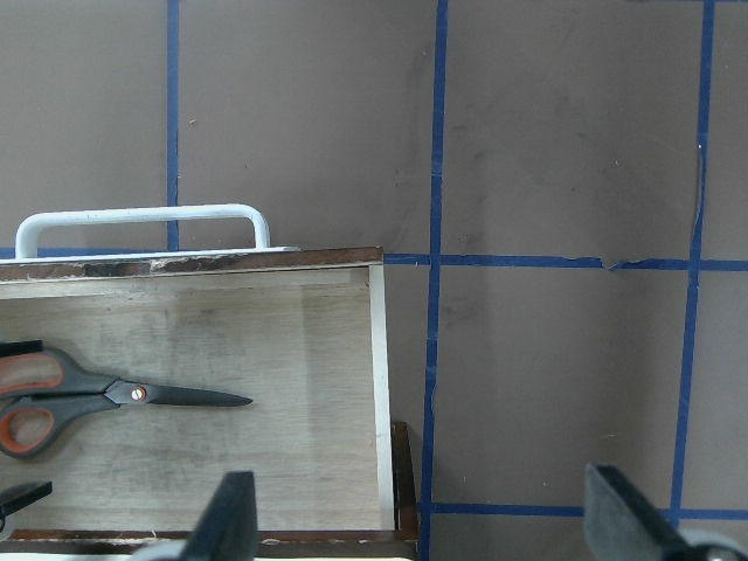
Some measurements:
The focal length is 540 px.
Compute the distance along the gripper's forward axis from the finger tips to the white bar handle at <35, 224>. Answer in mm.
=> 203 mm
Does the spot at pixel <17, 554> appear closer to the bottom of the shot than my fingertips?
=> yes
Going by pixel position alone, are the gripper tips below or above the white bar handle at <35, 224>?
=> below
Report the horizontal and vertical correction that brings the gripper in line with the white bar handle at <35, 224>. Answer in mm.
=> left by 238 mm / up by 75 mm
